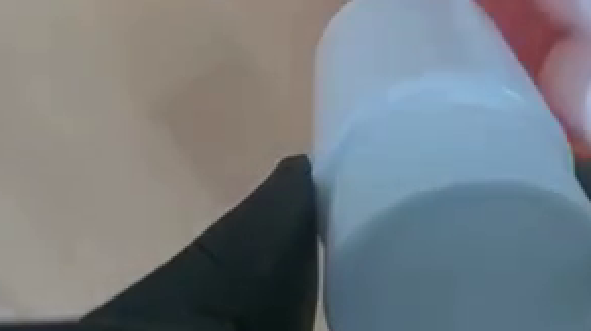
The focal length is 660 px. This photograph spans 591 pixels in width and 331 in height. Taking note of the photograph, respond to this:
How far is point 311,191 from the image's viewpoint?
0.094 m

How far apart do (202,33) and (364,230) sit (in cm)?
18.9

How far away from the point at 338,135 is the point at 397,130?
0.033ft

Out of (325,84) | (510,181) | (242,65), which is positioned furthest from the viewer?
(242,65)

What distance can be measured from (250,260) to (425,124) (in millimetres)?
31

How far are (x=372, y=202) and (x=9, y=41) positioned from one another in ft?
0.717

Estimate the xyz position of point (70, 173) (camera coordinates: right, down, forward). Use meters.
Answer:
(-0.089, 0.002, 0.273)

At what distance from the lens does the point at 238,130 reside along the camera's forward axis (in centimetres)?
26.6

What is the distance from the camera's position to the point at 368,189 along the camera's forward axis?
8.3 cm

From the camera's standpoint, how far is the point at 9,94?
26.4 cm

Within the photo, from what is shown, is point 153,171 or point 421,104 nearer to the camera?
point 421,104

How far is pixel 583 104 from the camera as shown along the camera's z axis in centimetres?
20.7

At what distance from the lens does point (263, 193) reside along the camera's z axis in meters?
0.089

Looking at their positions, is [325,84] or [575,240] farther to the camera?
[325,84]

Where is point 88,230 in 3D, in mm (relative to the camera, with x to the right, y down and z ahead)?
(-83, 25, 280)

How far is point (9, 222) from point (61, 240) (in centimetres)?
2.2

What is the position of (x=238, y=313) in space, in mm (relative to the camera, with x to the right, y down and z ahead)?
(-5, 14, 66)

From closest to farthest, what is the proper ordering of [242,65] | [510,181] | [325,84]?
[510,181]
[325,84]
[242,65]

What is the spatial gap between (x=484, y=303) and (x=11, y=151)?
0.762 feet

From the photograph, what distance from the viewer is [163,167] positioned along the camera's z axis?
0.890 ft

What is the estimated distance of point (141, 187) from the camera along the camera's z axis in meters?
0.274

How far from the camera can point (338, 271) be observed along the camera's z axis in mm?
82

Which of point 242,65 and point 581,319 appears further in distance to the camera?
point 242,65
